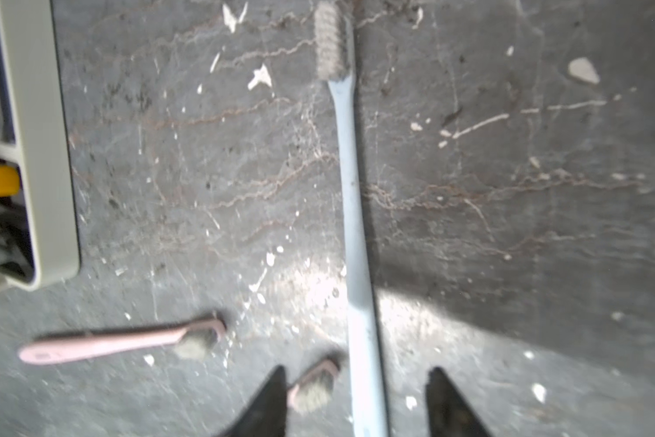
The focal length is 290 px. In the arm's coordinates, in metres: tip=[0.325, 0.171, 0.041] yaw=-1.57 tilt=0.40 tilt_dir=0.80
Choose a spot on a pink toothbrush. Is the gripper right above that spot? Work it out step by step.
Pink toothbrush: pixel (195, 335)
Spot straight below the gripper: (385, 326)
Offset right in the image ≈ -0.090 m
Offset up in the image ≈ -0.014 m
Image right, in the arm's axes = (cos(yaw), sin(yaw)) = (cos(-1.57), sin(-1.57)) = (0.001, -1.000)
Image up, in the arm's axes = (-sin(yaw), cos(yaw)) = (1.000, 0.001)
Move = offset right * image right + offset up * image up = -0.090 * (0.001, -1.000) + (-0.014) * (1.000, 0.001) = (-0.014, 0.090) m
Goal = tip + move = (0.325, 0.171) + (-0.014, 0.090) = (0.311, 0.261) m
Distance to move = sqrt((-0.014)^2 + 0.090^2) = 0.091 m
Lined up (within 0.02 m)? 0.091 >= 0.02, so no
